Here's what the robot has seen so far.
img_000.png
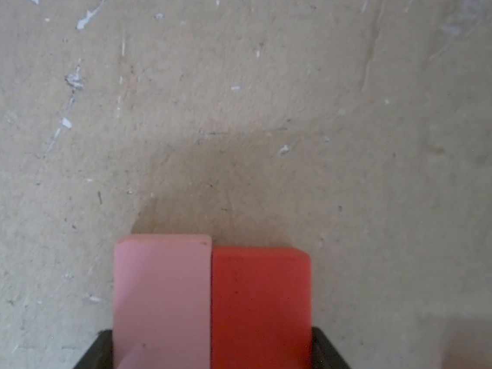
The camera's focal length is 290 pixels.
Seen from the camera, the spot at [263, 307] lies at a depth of 8.8 centimetres.
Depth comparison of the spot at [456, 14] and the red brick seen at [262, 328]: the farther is the spot at [456, 14].
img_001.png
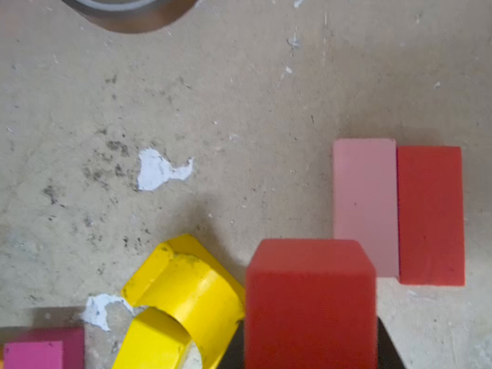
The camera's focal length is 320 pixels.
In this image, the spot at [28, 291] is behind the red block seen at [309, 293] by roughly 12.4 centimetres.
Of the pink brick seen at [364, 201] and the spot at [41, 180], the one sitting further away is the spot at [41, 180].
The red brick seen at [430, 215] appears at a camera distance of 13.3 centimetres.
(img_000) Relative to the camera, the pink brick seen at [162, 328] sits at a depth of 8.4 centimetres.
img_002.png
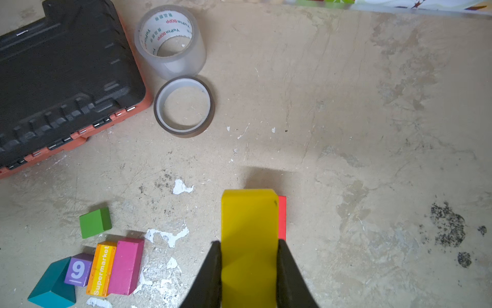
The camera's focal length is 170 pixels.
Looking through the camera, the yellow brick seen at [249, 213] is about 8.5 centimetres away.
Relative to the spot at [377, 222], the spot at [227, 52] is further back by 5.3 centimetres.
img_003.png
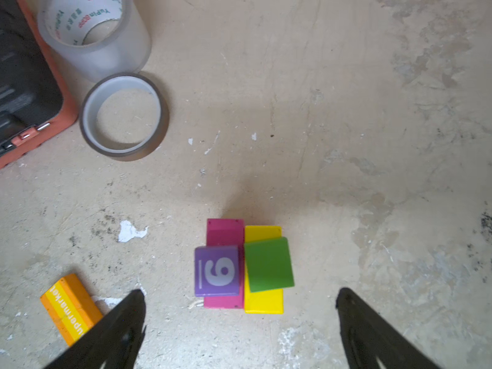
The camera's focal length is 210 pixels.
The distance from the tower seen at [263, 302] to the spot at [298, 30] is 28.3 centimetres.
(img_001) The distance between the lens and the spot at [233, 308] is 15.5 centimetres.
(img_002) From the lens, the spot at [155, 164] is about 26.7 centimetres away.
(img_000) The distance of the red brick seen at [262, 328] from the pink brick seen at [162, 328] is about 2.9 centimetres.
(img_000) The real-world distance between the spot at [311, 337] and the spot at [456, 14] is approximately 11.8 centimetres.
